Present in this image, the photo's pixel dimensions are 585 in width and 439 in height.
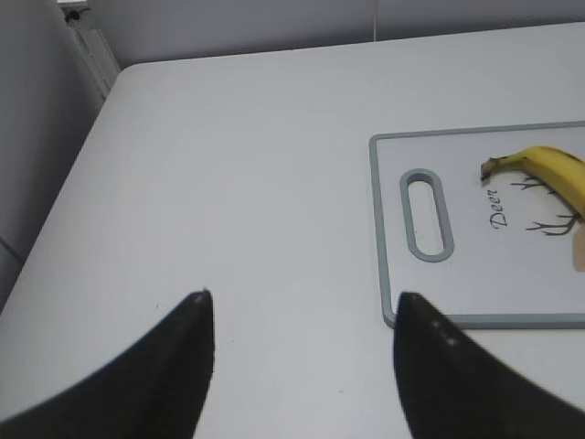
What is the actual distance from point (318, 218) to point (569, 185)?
0.748 ft

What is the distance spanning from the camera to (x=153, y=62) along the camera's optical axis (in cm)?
69.8

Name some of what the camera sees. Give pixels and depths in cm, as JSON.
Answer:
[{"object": "board", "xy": [394, 230], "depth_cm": 42.7}]

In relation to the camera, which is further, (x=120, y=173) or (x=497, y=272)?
(x=120, y=173)

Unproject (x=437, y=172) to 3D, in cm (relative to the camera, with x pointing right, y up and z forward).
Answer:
(14.8, 3.5, 46.7)

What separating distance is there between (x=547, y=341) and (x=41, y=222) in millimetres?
542

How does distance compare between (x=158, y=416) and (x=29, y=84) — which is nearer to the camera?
(x=158, y=416)

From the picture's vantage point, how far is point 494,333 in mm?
357

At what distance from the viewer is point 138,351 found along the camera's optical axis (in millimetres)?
87

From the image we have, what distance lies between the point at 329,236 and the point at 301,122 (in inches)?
7.12

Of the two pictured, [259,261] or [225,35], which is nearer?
[259,261]

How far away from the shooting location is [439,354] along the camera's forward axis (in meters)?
0.088

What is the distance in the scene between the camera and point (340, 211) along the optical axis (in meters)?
0.454

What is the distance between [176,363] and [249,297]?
1.046 feet

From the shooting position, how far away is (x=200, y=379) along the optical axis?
108 mm

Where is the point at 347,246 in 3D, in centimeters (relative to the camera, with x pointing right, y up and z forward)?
(5.1, -3.8, 42.5)

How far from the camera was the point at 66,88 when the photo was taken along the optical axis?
2.073 ft

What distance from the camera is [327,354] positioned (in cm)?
36.2
